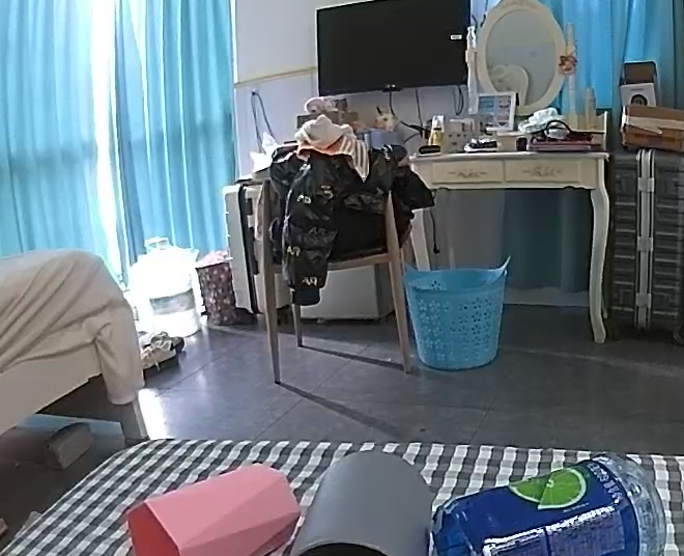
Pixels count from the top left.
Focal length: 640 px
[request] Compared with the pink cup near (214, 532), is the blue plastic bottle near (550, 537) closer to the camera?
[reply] Yes
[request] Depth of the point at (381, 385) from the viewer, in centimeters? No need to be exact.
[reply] 206 centimeters
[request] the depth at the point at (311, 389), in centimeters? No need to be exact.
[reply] 211 centimeters
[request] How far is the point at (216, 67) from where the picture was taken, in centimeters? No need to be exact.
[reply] 342 centimeters
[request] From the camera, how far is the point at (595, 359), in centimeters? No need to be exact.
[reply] 206 centimeters
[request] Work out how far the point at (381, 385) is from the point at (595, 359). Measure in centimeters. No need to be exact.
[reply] 74 centimeters
